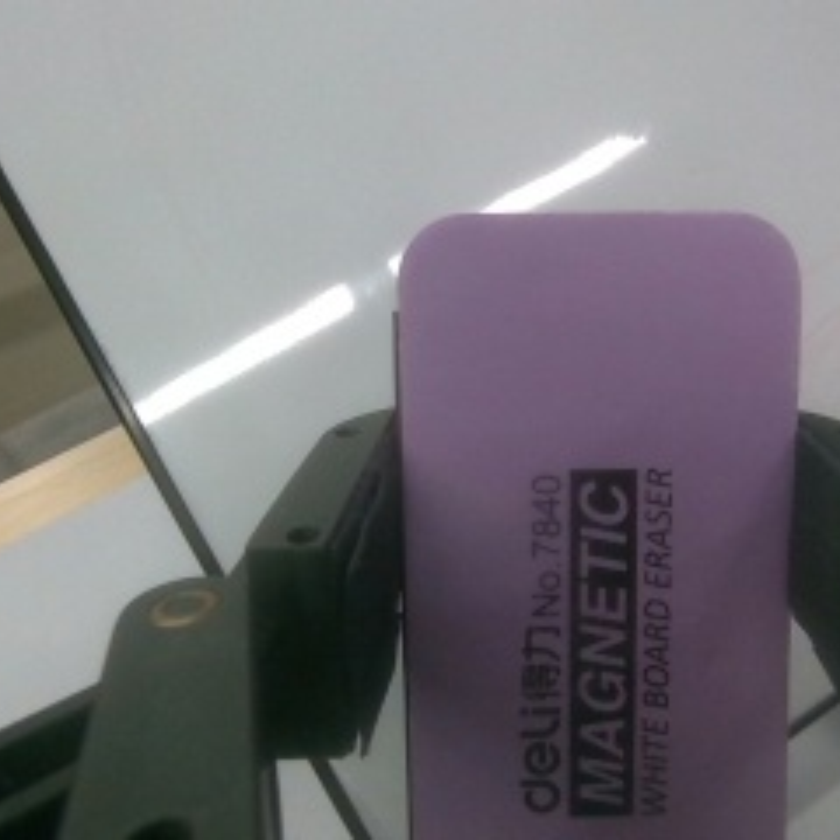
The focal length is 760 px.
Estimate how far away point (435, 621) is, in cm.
8.3
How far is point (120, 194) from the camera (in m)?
0.16
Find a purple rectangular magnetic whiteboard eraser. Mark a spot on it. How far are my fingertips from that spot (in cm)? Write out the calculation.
Where the fingertips would meet: at (583, 470), depth ≈ 11.4 cm
Purple rectangular magnetic whiteboard eraser: at (603, 327), depth ≈ 8.6 cm
Ahead = object depth − fingertip depth = 8.6 − 11.4 = -2.8 cm
Right of the fingertips ≈ 0.0 cm
Down from the fingertips ≈ -1.8 cm
Total distance = √(ahead² + right² + down²) = √((-2.8)² + 0.0² + (-1.8)²) = 3.3 cm
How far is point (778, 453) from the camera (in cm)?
8.5
